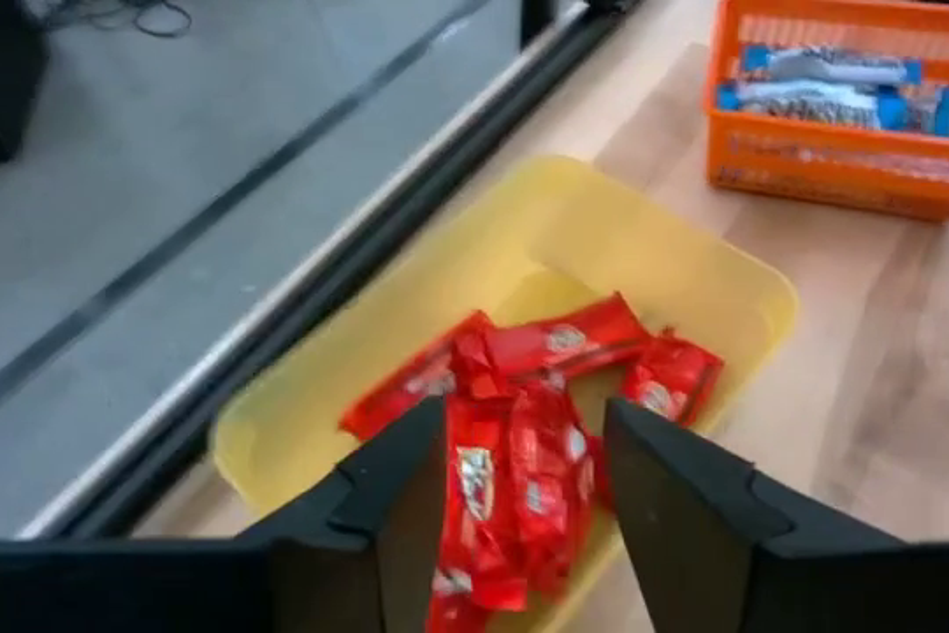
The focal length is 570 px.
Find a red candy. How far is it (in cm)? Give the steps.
Location: (672, 377)
Opposite edges: (640, 358), (707, 399)
Span in pixels = sqrt((707 - 640)^2 + (399 - 358)^2) = 79 px
Real span: about 3.2 cm
Distance = focal length * real span / span in pixels = 570 * 3.2 / 79 = 23.1 cm
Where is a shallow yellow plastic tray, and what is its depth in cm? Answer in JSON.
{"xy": [563, 238], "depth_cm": 27.7}
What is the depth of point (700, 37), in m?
0.395
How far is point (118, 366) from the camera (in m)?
1.324
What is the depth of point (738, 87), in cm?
32.1
